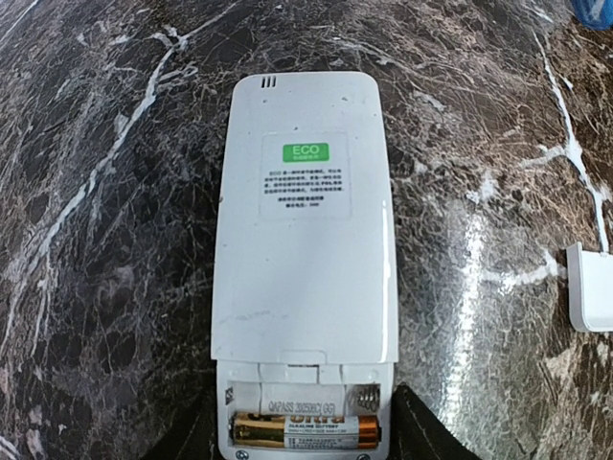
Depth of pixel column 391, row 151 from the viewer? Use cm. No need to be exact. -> 13
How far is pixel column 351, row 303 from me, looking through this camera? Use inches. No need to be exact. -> 4
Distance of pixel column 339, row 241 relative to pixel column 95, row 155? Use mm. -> 120
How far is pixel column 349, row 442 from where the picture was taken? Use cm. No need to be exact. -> 8
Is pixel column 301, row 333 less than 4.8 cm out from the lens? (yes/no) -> No
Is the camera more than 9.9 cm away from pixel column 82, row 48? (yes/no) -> Yes
